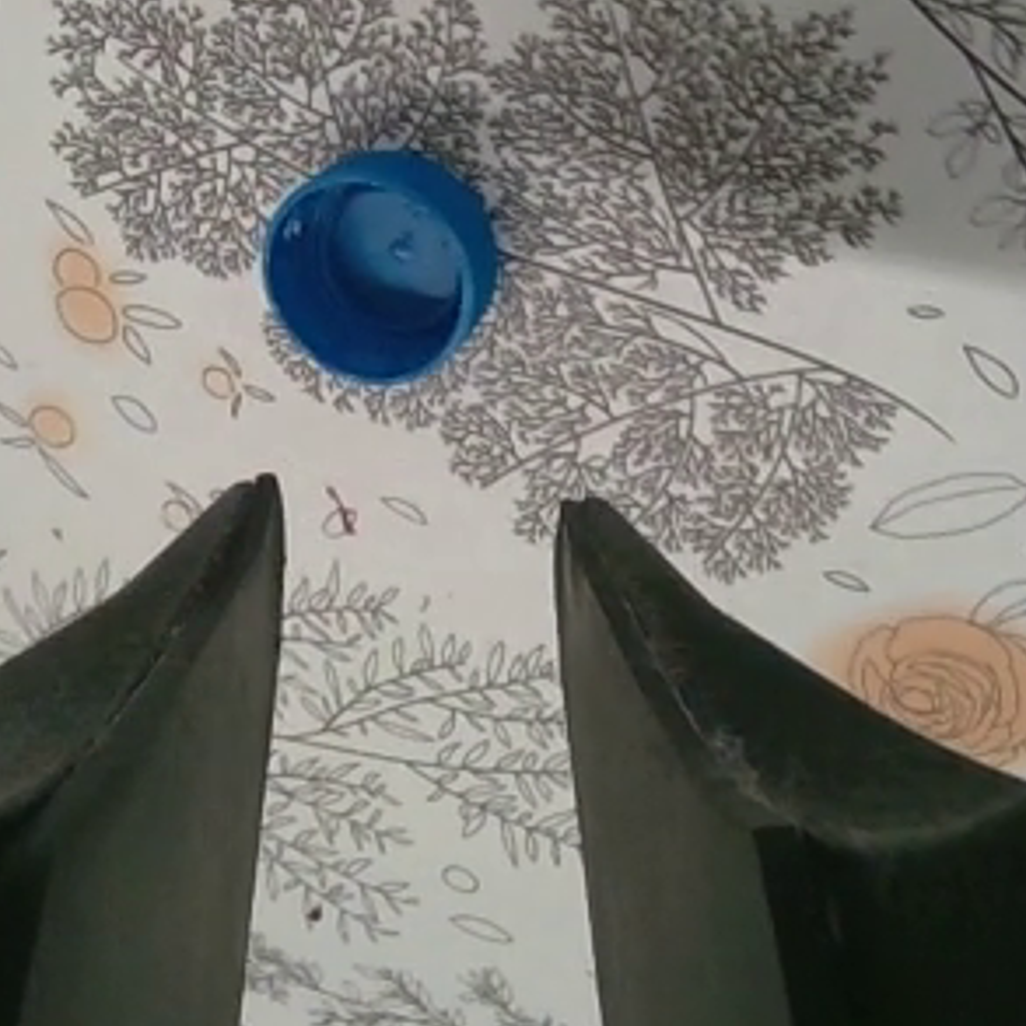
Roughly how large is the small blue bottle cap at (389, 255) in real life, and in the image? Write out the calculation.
Physical size ~ 3.3 cm
Edges: (302, 343), (463, 182)
Size in pixels = sqrt((463 - 302)**2 + (343 - 182)**2) = 228 px
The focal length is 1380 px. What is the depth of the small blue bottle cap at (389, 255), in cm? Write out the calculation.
Depth = focal length * physical size / size in pixels = 1380 * 3.3 / 228 = 20.0 cm
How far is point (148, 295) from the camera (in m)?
0.216
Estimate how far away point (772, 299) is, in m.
0.180
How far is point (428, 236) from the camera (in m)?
0.193
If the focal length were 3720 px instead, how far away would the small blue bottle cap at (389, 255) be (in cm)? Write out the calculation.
Depth = focal length * physical size / size in pixels = 3720 * 3.3 / 228 = 53.8 cm
